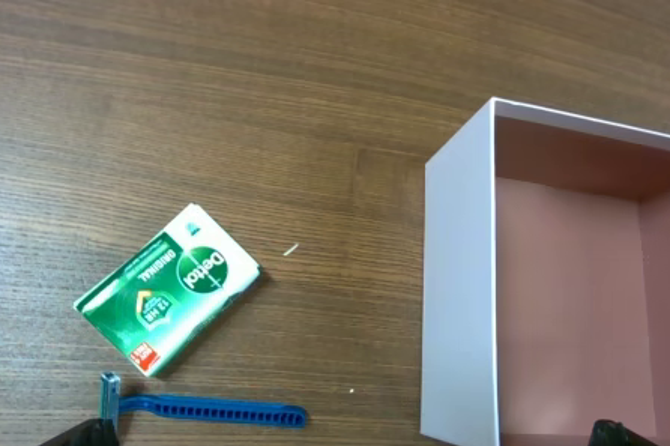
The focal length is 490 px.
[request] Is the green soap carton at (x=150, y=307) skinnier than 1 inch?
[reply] No.
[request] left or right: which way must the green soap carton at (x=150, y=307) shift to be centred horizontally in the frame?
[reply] Right.
